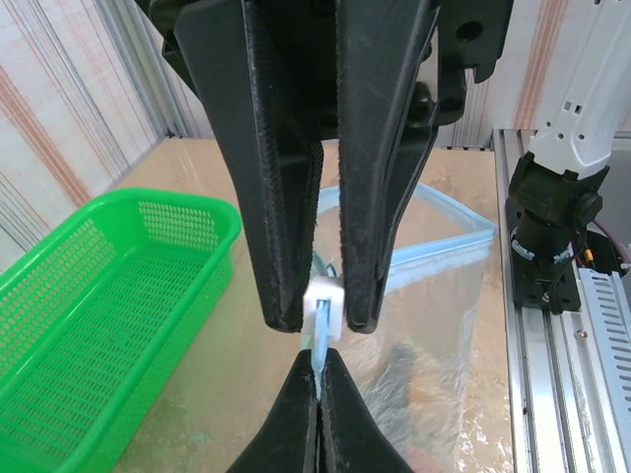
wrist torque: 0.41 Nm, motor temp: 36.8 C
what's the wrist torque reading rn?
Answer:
The wrist torque is 0.41 Nm.
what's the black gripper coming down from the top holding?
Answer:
a small white piece on the bag's light blue strip
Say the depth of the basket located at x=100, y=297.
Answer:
554 mm
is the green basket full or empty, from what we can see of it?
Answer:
looks empty
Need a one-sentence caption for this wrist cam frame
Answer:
Two robot grippers work on a clear plastic bag with a light blue edge, next to a green basket on a wooden table.
